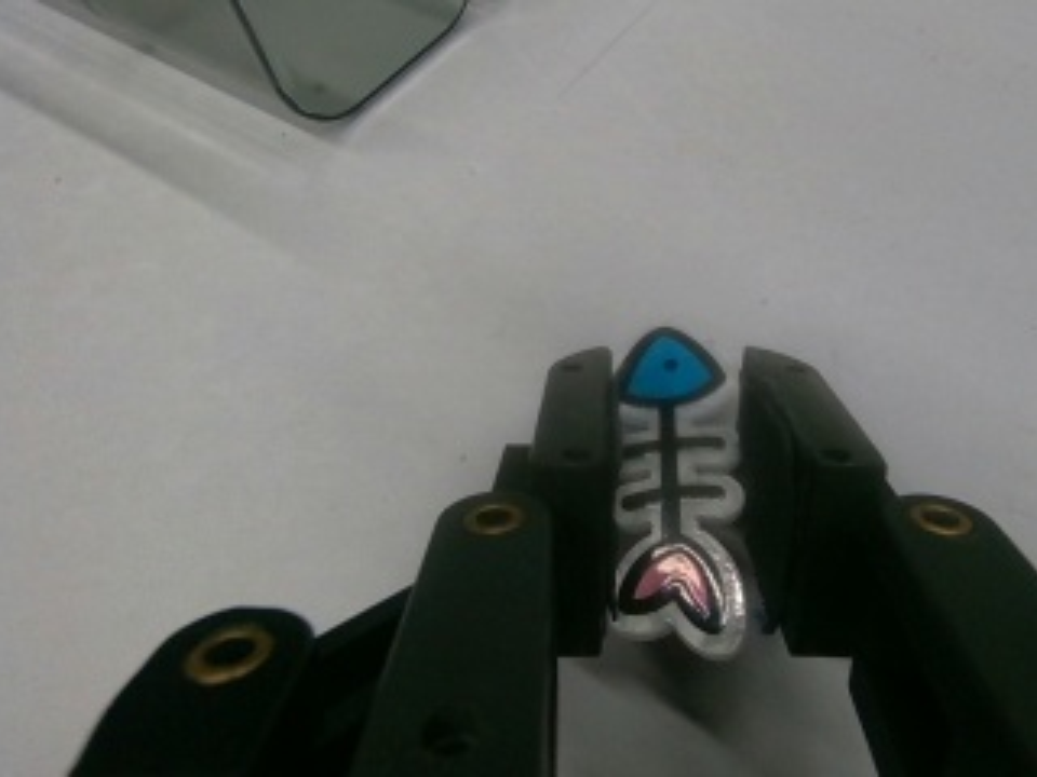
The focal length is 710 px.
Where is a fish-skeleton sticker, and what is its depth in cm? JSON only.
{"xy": [682, 594], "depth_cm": 7.9}
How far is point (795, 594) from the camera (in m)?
0.075
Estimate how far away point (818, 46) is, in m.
0.165
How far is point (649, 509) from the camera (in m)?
0.084
